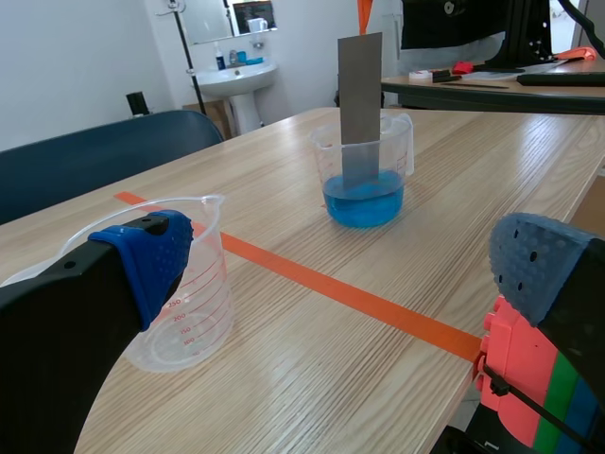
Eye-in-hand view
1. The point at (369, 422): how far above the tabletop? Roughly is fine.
approx. 0 cm
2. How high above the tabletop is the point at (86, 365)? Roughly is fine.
approx. 12 cm
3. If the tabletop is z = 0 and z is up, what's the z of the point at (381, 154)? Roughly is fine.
approx. 7 cm
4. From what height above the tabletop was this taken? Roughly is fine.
approx. 17 cm
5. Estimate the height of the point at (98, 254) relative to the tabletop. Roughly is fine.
approx. 14 cm
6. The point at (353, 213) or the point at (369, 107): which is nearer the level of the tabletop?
the point at (353, 213)
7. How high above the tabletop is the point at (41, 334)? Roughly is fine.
approx. 13 cm
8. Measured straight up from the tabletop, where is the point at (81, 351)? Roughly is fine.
approx. 12 cm
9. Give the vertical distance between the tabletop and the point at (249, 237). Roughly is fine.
approx. 0 cm
